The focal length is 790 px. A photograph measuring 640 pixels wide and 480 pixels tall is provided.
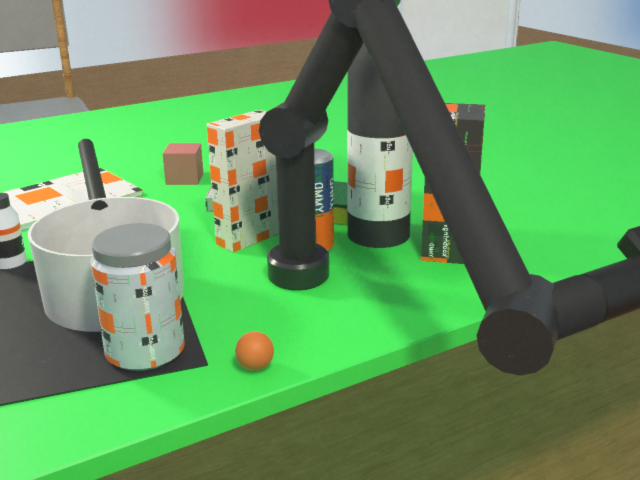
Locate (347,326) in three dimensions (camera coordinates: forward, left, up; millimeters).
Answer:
(884, -31, -97)

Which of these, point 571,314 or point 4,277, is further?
point 4,277

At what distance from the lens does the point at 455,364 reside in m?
2.01

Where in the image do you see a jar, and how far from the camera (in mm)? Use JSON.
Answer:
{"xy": [137, 296], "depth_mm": 765}

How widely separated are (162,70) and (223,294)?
14.551 ft

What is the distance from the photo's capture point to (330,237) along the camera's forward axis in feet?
3.45

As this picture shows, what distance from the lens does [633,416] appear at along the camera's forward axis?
1.81 m

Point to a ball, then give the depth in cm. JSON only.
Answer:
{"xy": [254, 351], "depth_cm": 78.5}

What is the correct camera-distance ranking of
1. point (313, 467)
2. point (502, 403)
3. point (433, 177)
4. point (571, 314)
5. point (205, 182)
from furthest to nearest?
point (502, 403), point (313, 467), point (205, 182), point (433, 177), point (571, 314)

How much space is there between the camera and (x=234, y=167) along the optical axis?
101.8 centimetres

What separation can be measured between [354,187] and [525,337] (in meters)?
0.48

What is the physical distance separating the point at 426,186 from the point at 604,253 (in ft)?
0.87

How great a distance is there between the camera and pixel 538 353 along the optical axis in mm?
608

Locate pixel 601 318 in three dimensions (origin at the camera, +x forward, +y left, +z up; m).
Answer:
(0.652, -0.233, -0.065)

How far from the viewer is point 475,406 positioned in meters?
1.85

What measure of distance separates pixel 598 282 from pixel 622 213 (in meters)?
0.56

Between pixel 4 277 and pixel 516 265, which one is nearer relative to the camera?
pixel 516 265

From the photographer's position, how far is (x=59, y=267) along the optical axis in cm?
84.8

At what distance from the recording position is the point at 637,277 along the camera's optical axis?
0.67 metres
